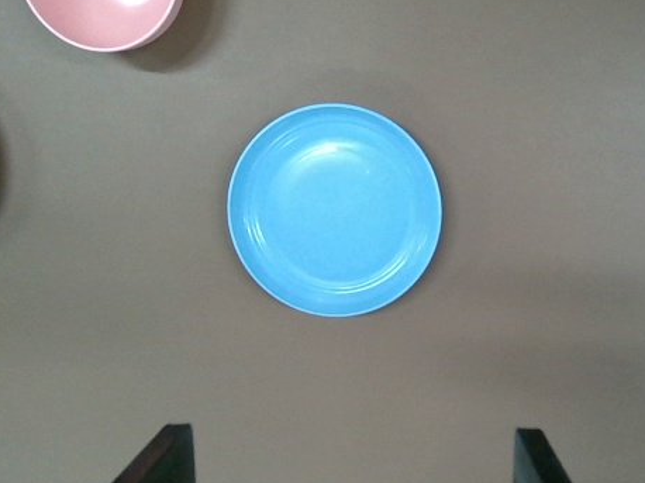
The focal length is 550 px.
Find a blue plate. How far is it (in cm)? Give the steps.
Position in the image: (333, 190)
Opposite edges: (258, 134), (411, 286)
Size in pixels = √((411 − 258)² + (286 − 134)²) = 216 px
Actual size ≈ 20.0 cm
Distance from the camera = focal length × actual size ÷ size in pixels = 550 × 20.0 ÷ 216 = 50.9 cm
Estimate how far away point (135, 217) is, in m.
0.533
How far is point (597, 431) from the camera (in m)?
0.564
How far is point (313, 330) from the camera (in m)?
0.551
